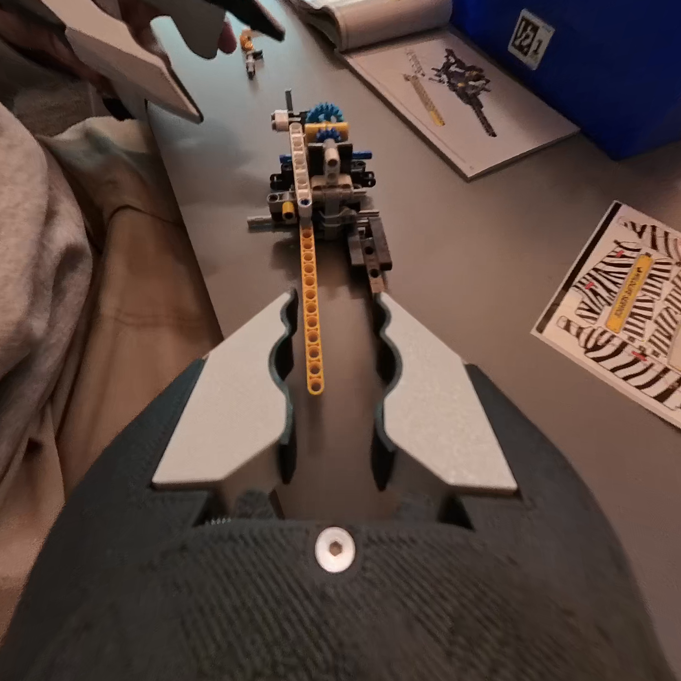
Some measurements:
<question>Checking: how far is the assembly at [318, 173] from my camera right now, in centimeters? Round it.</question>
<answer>18 cm.</answer>
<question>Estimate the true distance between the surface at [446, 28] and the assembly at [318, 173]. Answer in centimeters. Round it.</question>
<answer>31 cm.</answer>
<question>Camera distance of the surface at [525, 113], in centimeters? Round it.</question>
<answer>28 cm.</answer>
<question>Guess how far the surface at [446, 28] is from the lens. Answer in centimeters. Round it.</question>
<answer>33 cm.</answer>
